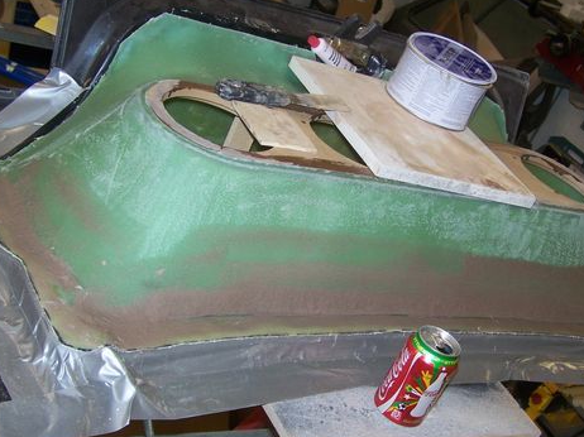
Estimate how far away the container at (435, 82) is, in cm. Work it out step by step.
Edges: (398, 60), (480, 101)
Real span ≈ 13.8 cm
Span in the image = √((480 − 398)² + (101 − 60)²) = 92 px
Focal length ≈ 890 px
Distance from the camera = focal length × real span ÷ span in the image = 890 × 13.8 ÷ 92 = 133.5 cm
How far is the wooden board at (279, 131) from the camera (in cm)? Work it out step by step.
Edges: (231, 103), (316, 152)
Real span ≈ 12.0 cm
Span in the image = √((316 − 231)² + (152 − 103)²) = 98 px
Distance from the camera = focal length × real span ÷ span in the image = 890 × 12.0 ÷ 98 = 109.0 cm
